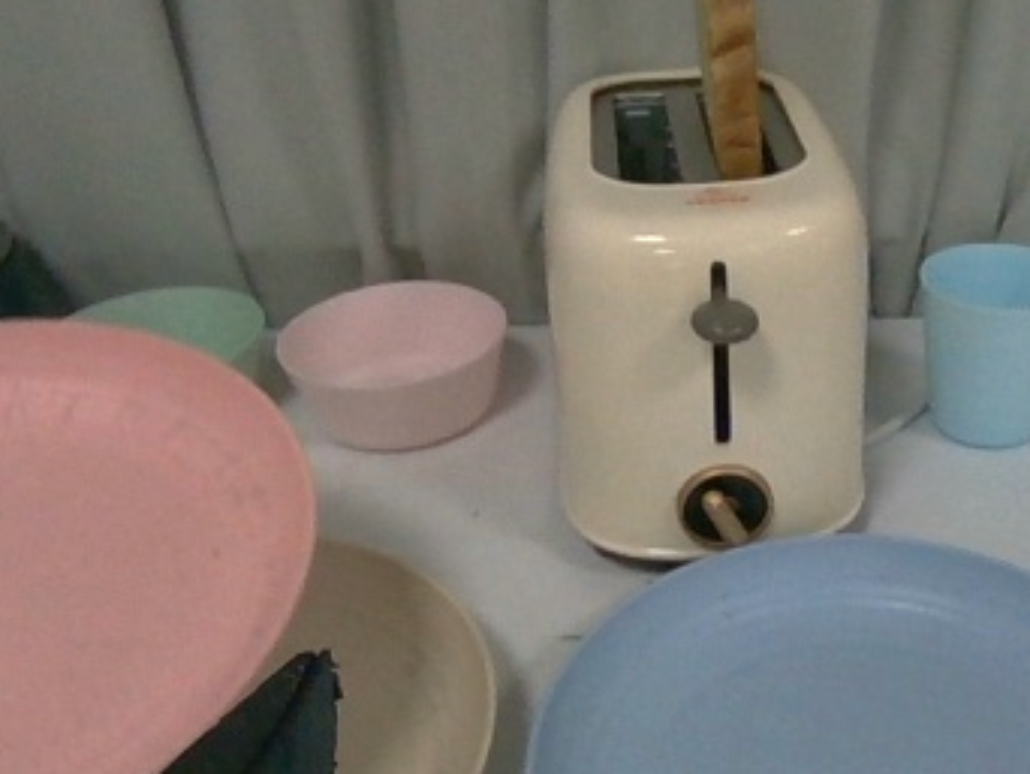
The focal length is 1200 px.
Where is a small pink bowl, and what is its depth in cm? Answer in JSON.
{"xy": [353, 344], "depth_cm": 67.0}
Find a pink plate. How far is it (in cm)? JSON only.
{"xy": [10, 543], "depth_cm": 42.1}
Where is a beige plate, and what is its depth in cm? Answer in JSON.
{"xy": [414, 661], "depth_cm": 45.9}
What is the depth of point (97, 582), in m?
0.415
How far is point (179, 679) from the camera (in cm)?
38.3
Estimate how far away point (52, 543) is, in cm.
42.3
